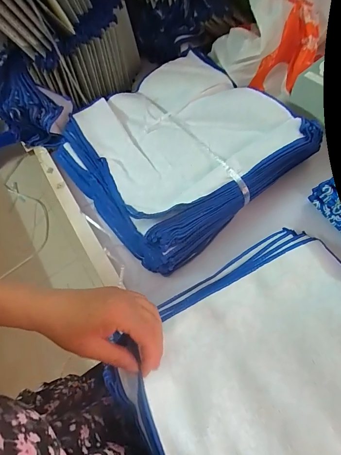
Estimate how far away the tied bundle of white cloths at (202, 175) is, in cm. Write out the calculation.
Opposite edges: (144, 268), (314, 121)
Actual span ≈ 35.5 cm
Span in pixels = sqrt((314 - 144)^2 + (268 - 121)^2) = 225 px
Focal length ≈ 300 px
Distance = focal length * actual span / span in pixels = 300 * 35.5 / 225 = 47.3 cm
